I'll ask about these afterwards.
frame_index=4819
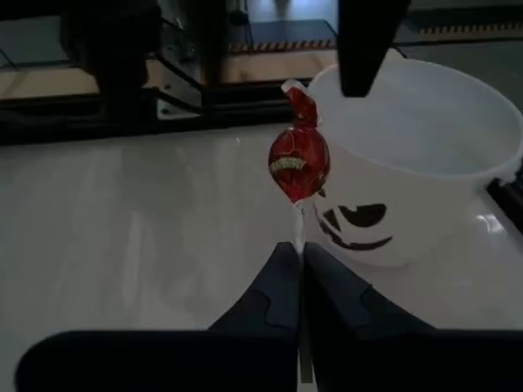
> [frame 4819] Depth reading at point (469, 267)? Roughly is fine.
0.29 m
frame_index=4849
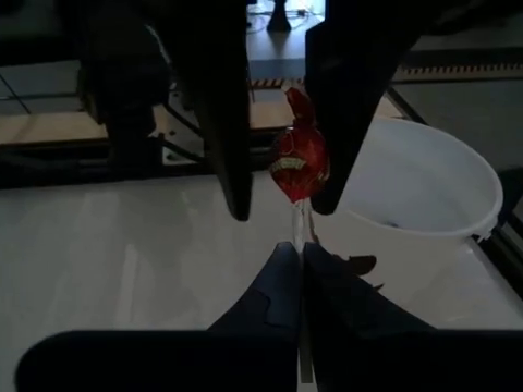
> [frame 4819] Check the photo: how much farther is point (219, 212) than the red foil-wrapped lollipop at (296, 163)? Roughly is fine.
0.22 m
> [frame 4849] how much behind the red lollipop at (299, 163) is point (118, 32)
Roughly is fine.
0.22 m
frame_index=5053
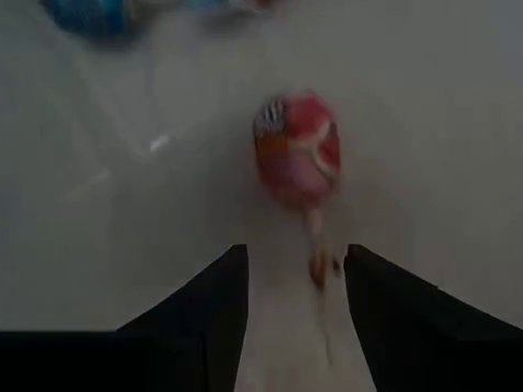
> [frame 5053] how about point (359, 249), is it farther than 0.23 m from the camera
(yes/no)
no
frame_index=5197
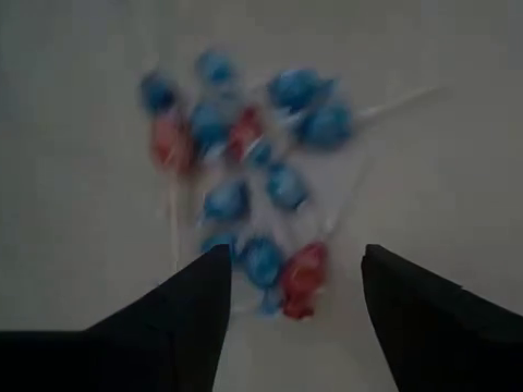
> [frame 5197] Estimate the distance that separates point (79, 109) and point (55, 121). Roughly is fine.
0.02 m
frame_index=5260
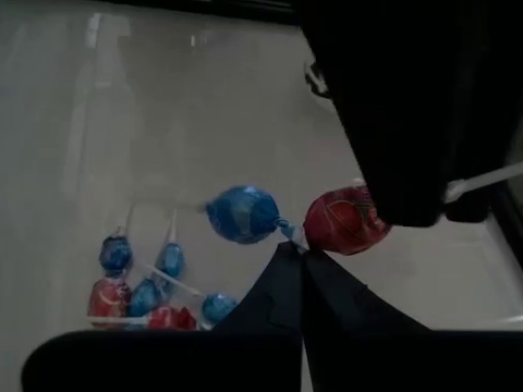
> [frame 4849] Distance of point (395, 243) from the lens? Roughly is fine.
0.23 m
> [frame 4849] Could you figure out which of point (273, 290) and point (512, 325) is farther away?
point (512, 325)
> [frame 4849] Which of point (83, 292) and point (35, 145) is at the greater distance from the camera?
point (35, 145)
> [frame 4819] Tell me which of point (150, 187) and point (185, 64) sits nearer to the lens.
point (150, 187)
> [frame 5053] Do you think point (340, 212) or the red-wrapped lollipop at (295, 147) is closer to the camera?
the red-wrapped lollipop at (295, 147)
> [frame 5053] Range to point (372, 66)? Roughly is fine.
0.12 m
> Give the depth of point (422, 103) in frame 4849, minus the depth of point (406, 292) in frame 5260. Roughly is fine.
2.13 m
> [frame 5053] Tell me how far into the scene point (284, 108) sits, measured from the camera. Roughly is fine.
0.10 m
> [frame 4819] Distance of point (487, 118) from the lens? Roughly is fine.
0.26 m
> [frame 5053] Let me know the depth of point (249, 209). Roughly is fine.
0.13 m
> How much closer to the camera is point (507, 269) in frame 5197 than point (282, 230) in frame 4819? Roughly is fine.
0.16 m
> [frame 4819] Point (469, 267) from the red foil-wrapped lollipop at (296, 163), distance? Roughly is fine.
0.25 m
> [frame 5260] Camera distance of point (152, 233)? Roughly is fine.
0.28 m
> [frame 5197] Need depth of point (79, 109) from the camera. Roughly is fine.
0.26 m
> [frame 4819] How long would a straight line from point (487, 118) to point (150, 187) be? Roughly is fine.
0.30 m
